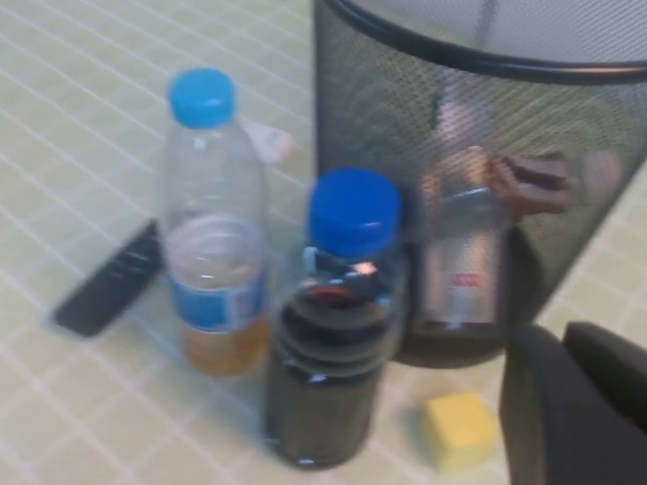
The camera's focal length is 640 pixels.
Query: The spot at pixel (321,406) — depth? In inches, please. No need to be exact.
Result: 14 in.
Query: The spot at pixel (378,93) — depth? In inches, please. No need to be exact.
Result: 13 in.
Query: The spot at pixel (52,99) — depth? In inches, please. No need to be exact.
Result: 26 in.
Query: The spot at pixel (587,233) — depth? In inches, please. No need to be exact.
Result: 15 in.
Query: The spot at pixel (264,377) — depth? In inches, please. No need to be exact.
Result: 18 in.
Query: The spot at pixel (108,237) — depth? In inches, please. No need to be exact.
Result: 21 in.
